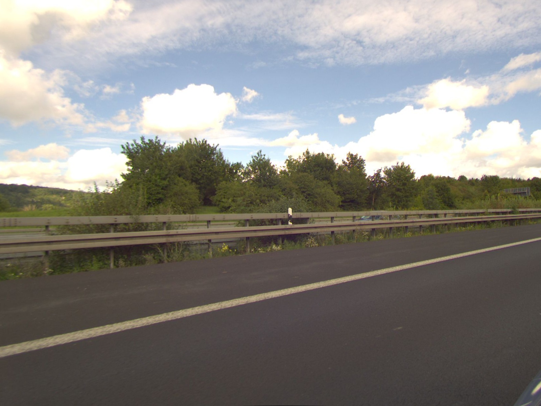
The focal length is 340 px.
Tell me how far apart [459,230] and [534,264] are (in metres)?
9.96

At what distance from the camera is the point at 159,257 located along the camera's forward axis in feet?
30.5

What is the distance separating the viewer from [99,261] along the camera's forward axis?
27.8 ft

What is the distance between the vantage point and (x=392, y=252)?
9.52 m

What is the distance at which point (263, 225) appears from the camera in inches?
424

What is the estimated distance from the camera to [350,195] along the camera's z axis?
45.5 meters

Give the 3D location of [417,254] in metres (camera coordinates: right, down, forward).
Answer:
(4.14, 1.39, 9.28)

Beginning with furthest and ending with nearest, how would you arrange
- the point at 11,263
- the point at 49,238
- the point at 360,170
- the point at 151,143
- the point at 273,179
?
1. the point at 360,170
2. the point at 273,179
3. the point at 151,143
4. the point at 11,263
5. the point at 49,238

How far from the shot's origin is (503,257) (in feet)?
29.1

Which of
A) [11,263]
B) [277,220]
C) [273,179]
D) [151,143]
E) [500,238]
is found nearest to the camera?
[11,263]

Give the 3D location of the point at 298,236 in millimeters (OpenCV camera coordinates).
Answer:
(1020, 1168, 12132)

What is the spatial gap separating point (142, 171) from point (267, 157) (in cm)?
1783

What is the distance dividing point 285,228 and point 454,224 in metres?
14.4

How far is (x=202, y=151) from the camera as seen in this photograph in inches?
1740

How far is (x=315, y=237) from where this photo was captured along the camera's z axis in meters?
13.9

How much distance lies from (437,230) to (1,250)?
17087 mm

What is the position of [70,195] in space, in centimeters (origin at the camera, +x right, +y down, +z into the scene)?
(-507, -19, 877)

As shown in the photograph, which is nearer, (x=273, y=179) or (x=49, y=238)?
(x=49, y=238)

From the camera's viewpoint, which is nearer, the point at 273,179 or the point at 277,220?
the point at 277,220

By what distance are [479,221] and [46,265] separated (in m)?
22.9

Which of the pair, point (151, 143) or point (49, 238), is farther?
point (151, 143)

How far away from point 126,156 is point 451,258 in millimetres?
31973

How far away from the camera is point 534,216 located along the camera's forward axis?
27295mm
